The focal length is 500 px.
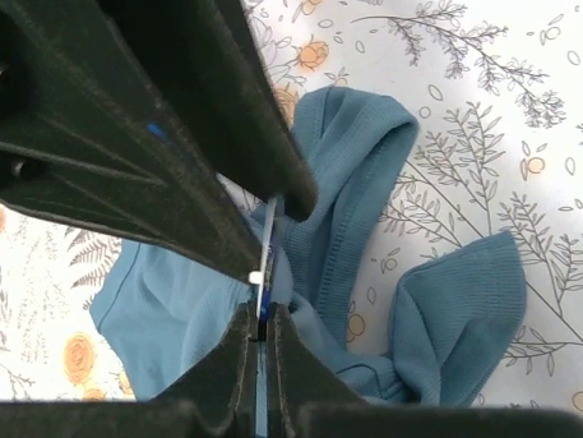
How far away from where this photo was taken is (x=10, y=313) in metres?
0.423

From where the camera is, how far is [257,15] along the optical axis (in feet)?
1.122

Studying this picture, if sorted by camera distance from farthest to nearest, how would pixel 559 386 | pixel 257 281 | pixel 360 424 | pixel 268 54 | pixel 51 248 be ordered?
pixel 51 248
pixel 268 54
pixel 559 386
pixel 257 281
pixel 360 424

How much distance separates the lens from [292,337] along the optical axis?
112 mm

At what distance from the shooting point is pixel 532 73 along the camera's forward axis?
9.86 inches

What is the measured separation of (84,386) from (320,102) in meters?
0.269

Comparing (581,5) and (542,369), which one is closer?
(542,369)

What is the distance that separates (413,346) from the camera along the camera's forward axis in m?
0.236

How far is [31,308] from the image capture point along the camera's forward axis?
0.410 metres

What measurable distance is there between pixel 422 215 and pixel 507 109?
65mm

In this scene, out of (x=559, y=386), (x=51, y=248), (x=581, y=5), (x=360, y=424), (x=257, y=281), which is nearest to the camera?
(x=360, y=424)

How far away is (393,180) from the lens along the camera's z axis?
0.895 ft

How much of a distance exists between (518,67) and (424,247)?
99 mm

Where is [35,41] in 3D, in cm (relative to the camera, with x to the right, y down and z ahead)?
(-5.1, -3.5, 9.8)

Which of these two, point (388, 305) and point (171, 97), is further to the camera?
point (388, 305)

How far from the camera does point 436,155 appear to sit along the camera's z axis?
0.872 ft

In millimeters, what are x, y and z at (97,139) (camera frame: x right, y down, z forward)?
(-49, -20, 125)

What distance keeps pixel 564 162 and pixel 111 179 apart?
20.1 cm

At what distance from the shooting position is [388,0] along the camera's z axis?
0.296 m

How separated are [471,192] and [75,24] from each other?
204mm

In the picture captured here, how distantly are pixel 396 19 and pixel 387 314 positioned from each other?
0.540 ft

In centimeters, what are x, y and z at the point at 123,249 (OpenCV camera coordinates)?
(-12.1, 2.2, 35.4)

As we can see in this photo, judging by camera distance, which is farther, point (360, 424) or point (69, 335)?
point (69, 335)
